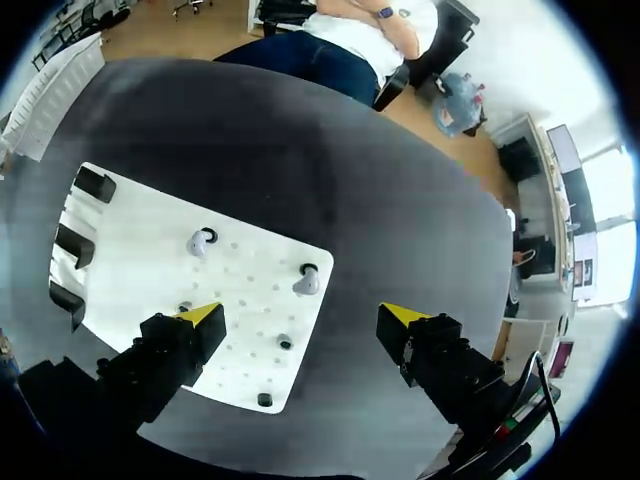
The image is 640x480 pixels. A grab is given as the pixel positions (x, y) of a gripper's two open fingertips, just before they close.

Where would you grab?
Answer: [[187, 251], [226, 242]]

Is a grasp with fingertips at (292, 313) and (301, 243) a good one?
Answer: Yes

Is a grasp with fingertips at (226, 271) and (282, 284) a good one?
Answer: No

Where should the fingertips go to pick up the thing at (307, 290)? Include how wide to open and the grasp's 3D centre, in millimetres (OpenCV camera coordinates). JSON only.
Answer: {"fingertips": [[293, 305], [307, 254]], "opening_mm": 40, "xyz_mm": [-6, 35, 155]}

